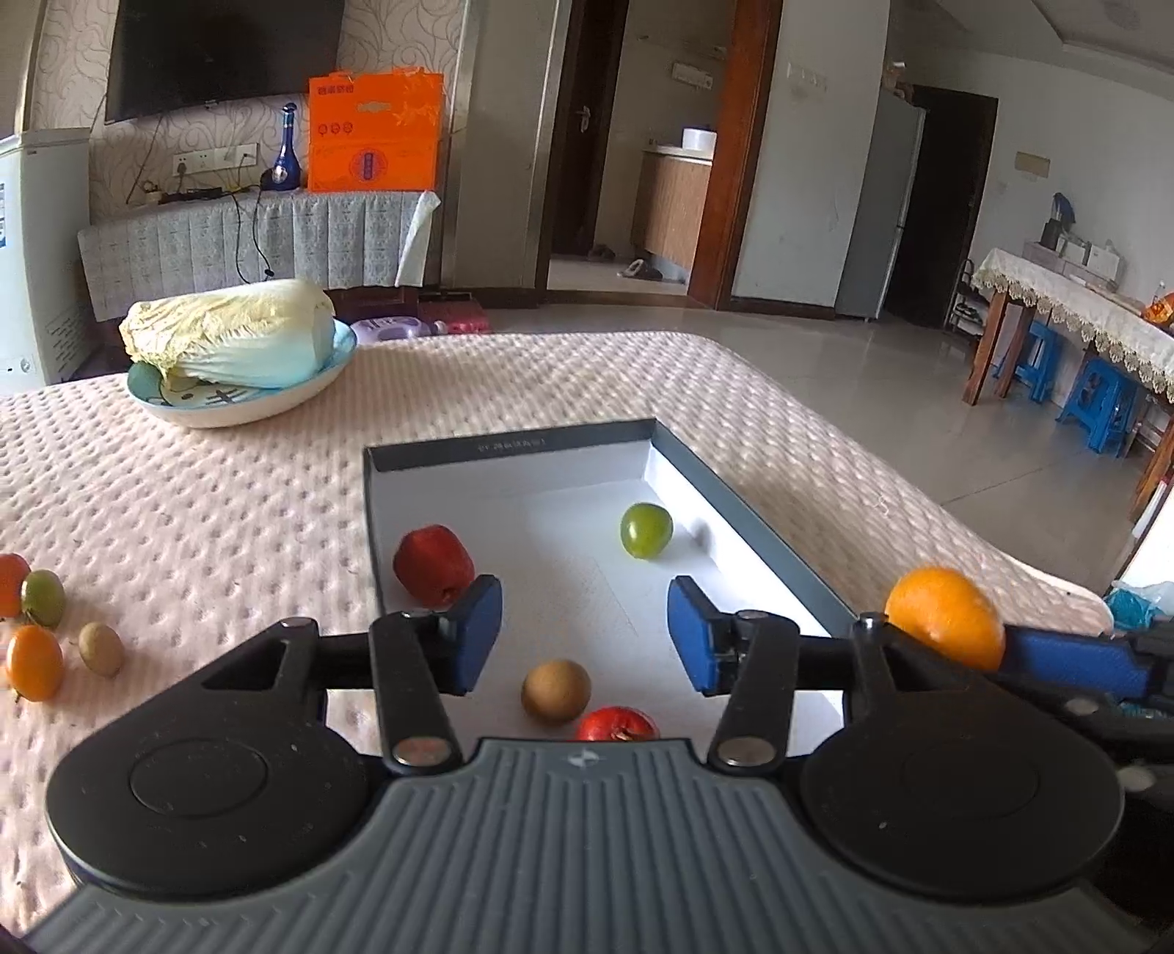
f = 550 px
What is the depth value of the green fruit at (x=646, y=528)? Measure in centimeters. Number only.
26.6
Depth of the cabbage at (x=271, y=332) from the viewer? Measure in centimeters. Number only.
34.0
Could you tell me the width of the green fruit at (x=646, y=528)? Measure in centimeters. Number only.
2.6
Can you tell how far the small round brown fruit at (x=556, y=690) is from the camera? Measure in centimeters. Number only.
17.8
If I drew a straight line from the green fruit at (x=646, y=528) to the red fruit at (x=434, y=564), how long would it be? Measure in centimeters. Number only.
10.4
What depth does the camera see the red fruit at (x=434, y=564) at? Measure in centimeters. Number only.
22.0
